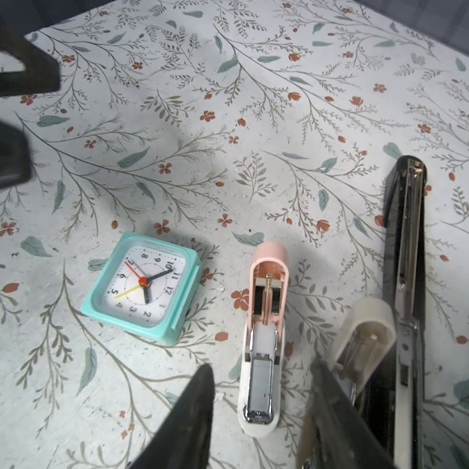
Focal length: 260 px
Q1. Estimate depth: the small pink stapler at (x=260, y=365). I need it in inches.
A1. 6.6 in

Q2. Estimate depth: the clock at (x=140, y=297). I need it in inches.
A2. 7.1 in

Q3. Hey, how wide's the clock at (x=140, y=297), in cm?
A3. 6.6 cm

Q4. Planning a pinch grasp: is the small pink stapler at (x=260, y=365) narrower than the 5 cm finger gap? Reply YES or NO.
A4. YES

